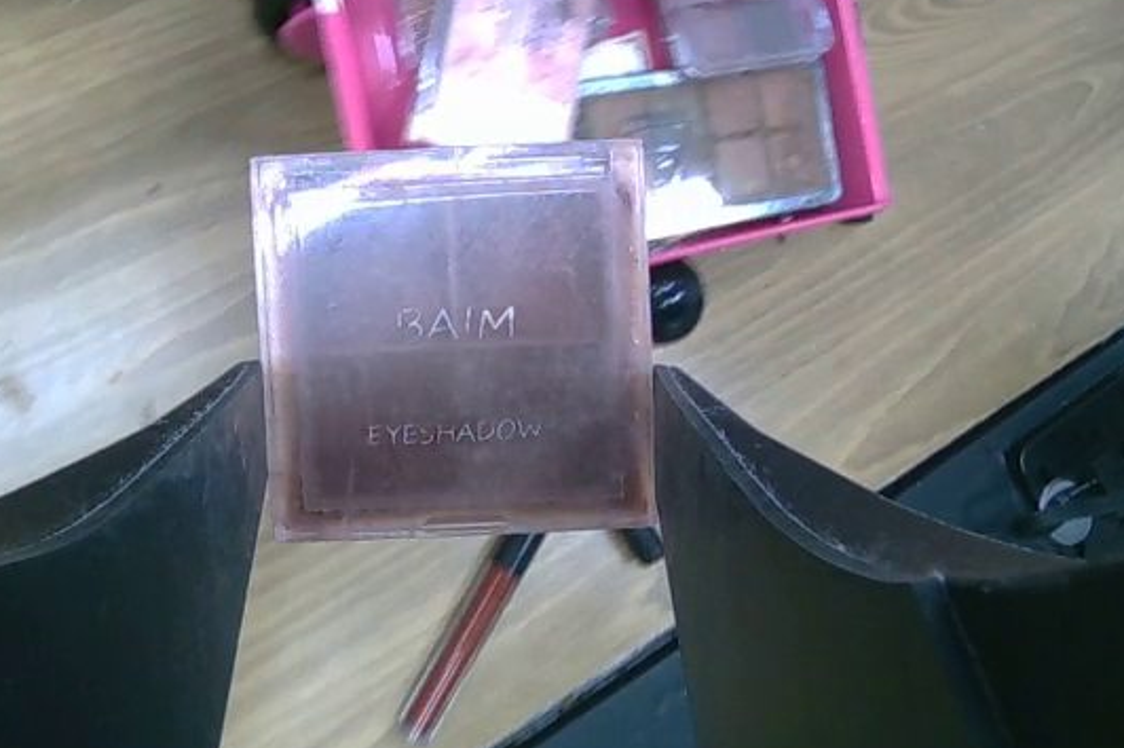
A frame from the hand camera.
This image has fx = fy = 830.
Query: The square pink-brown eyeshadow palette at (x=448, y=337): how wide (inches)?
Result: about 2.6 inches
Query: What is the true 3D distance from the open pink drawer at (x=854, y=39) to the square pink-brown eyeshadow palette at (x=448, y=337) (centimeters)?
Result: about 20.3 centimeters
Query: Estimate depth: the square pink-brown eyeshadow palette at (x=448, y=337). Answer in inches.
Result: about 5.5 inches
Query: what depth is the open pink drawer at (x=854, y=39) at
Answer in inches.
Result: about 10.7 inches
